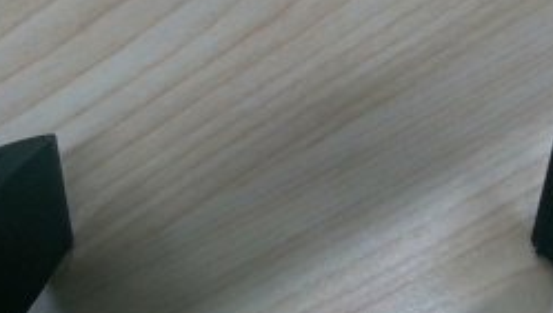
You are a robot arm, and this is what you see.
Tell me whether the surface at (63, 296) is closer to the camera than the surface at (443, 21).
Yep.
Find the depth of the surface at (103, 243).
Roughly 0.109 m.
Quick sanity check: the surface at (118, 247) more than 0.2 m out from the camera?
Nope.
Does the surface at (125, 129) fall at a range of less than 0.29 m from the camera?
Yep.
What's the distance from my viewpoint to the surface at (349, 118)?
Roughly 0.124 m.
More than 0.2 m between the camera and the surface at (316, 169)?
Nope.
